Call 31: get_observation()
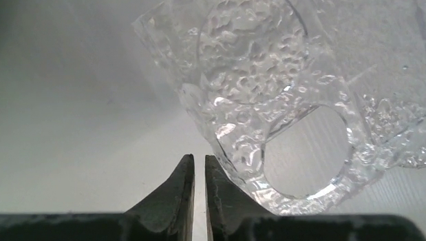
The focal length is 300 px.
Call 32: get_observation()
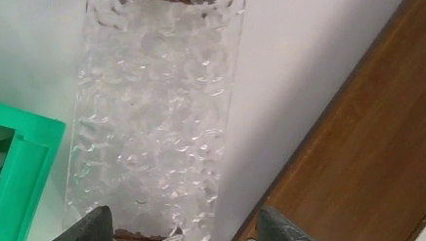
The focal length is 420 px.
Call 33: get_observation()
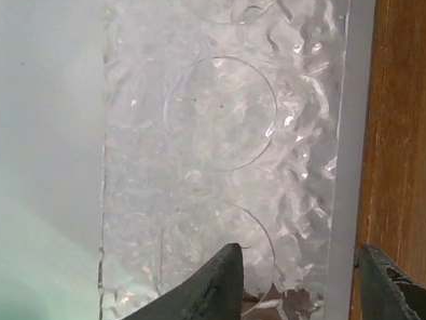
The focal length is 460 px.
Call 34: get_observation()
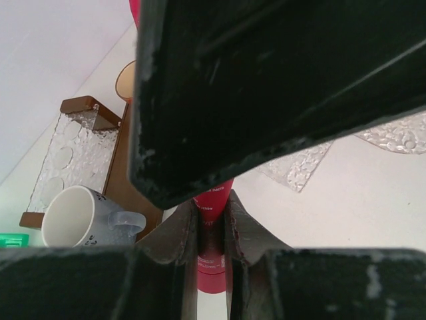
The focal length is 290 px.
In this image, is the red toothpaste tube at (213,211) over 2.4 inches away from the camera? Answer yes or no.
Yes

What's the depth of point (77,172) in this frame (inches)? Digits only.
15.1

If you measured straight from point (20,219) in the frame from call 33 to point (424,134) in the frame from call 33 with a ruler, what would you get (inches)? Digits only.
7.4

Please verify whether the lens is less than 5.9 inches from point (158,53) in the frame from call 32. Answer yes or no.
No

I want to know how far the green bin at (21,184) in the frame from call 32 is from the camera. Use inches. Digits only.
8.8

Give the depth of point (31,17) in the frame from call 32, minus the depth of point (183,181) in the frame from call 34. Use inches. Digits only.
7.7

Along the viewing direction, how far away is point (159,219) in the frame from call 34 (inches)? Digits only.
13.9

